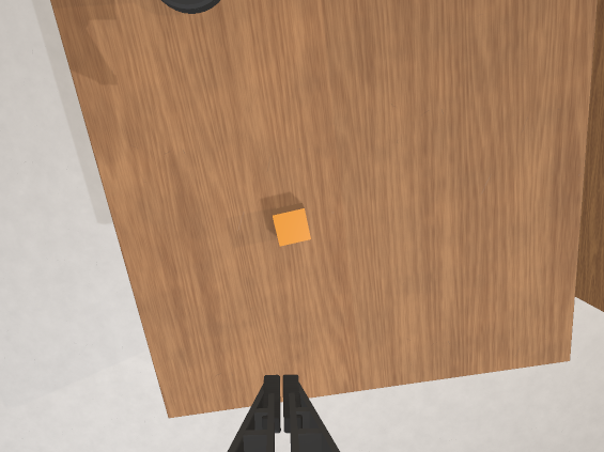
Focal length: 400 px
Q: Do we move right or left to line up with the block at pixel [291, 224]?
A: Right
Q: my fingertips and the point at [130, 113]: how far apart?
A: 0.391 meters
Q: Do I correct left or right to get aligned with the point at [311, 14]?
A: Right
Q: The gripper needs to line up with the point at [218, 399]; what side-to-side move does that take?
A: 0.084 meters to the left
Q: Along the gripper's forward direction, how far do the fingertips have left to the block at pixel [291, 224]?
A: 0.299 meters
Q: Along the approach direction, how far is the point at [218, 399] past the fingertips?
A: 0.336 meters
